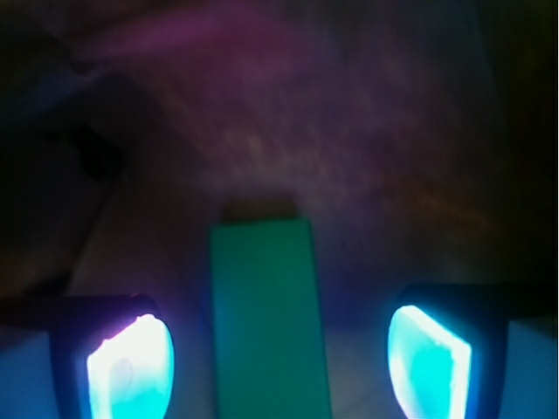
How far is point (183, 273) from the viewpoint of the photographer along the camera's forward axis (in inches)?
3.89

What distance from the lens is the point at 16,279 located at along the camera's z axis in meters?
0.09

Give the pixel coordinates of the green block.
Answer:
[266, 314]

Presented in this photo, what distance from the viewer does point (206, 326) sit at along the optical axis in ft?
0.32

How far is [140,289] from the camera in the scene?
97 mm

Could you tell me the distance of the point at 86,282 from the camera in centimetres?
9.6

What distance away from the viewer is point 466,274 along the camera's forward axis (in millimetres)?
105
